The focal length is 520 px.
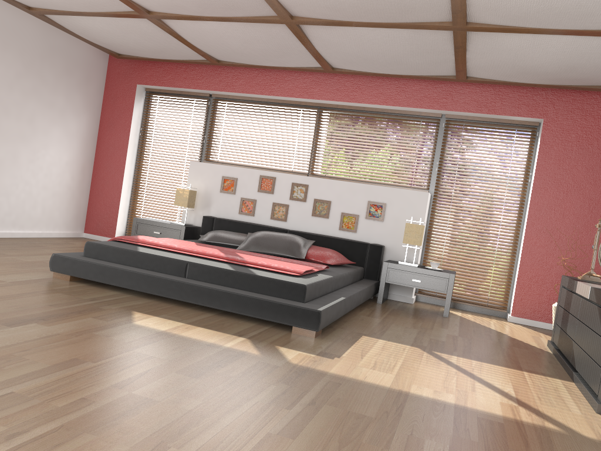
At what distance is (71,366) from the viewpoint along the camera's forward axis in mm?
2220

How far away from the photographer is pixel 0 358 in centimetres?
218

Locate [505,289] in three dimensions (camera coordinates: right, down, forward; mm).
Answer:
(2180, 683, 5531)

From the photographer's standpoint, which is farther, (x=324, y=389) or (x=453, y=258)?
(x=453, y=258)

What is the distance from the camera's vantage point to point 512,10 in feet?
11.4

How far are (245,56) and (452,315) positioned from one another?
3425 millimetres

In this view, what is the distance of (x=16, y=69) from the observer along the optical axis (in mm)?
5612

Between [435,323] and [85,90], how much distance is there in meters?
5.13

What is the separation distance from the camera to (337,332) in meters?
3.65

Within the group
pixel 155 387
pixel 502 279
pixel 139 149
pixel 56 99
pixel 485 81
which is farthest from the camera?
pixel 139 149

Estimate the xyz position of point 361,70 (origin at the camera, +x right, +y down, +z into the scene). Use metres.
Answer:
(0.64, -1.64, 5.51)

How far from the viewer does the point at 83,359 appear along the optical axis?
7.63 feet

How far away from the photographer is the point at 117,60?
689 cm

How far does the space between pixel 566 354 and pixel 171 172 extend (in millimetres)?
5071

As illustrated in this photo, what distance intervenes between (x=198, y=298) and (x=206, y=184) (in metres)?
2.95

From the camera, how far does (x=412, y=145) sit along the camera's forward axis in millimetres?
5880

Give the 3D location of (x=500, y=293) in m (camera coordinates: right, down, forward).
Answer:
(2.14, 0.73, 5.56)

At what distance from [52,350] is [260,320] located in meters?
1.53

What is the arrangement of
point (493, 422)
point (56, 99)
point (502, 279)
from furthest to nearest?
point (56, 99) → point (502, 279) → point (493, 422)

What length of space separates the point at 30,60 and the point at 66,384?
16.2 feet

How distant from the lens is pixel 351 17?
4.08 metres

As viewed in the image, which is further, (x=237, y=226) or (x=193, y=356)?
(x=237, y=226)

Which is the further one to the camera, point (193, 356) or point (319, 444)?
point (193, 356)
